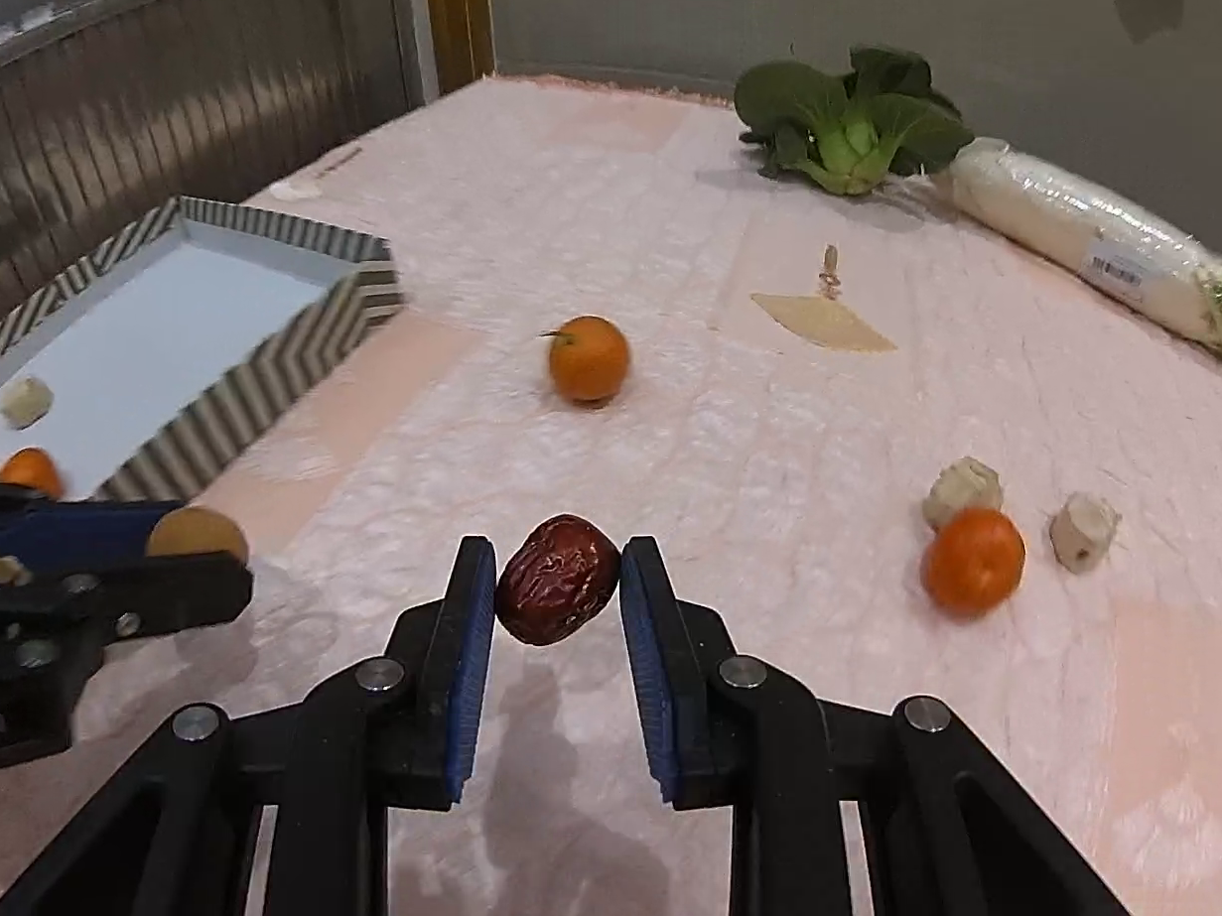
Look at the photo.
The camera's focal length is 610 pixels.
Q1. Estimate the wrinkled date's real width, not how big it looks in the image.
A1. Approximately 27 millimeters

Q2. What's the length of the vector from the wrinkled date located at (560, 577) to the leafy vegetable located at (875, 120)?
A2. Approximately 391 millimeters

